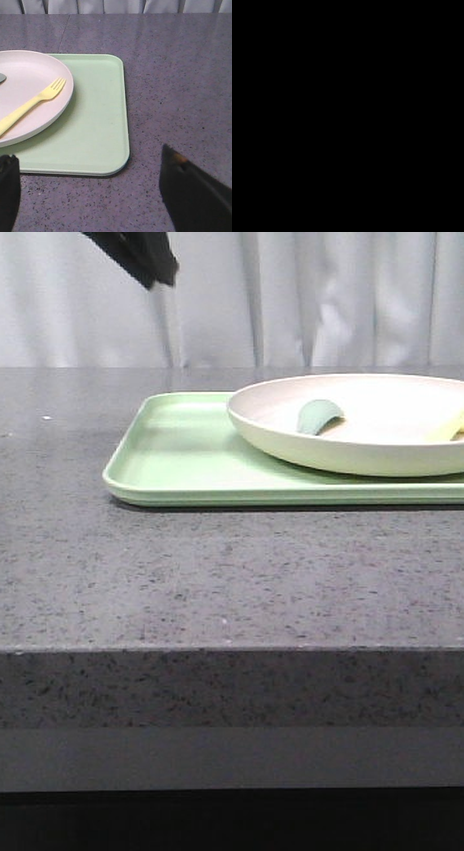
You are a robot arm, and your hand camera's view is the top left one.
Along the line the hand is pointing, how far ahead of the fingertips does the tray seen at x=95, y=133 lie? Around 8.4 inches forward.
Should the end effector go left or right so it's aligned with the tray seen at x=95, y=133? Right, as far as I can tell.
